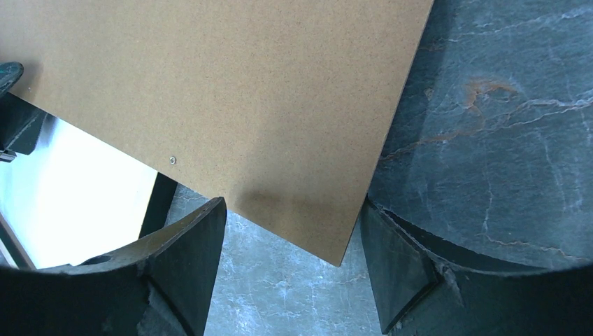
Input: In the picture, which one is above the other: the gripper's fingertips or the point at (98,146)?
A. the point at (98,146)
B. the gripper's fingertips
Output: A. the point at (98,146)
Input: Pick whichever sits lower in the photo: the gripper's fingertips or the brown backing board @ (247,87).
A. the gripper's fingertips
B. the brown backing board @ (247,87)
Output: A. the gripper's fingertips
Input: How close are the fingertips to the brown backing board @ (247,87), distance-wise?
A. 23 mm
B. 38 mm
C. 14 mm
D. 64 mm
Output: D. 64 mm
